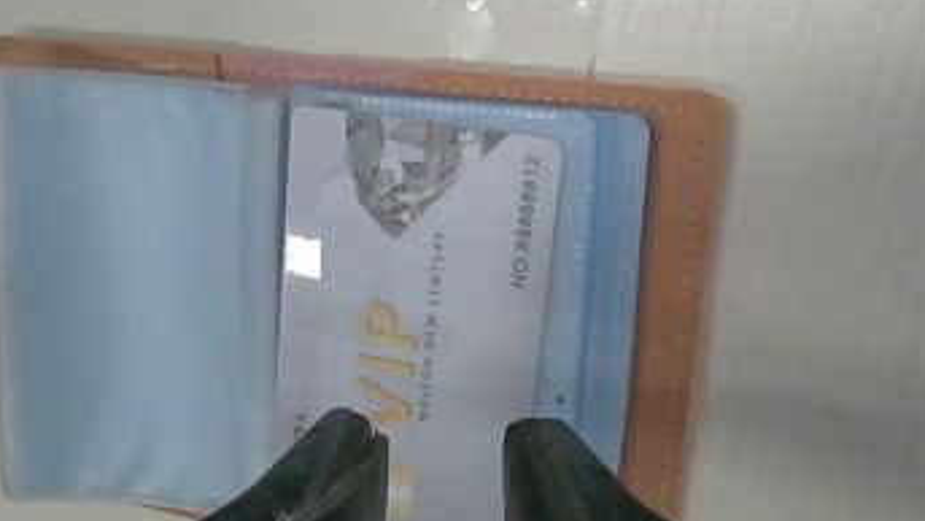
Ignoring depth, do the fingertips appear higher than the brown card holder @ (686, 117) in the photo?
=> no
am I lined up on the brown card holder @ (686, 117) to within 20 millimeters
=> no
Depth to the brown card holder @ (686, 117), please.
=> about 190 millimeters
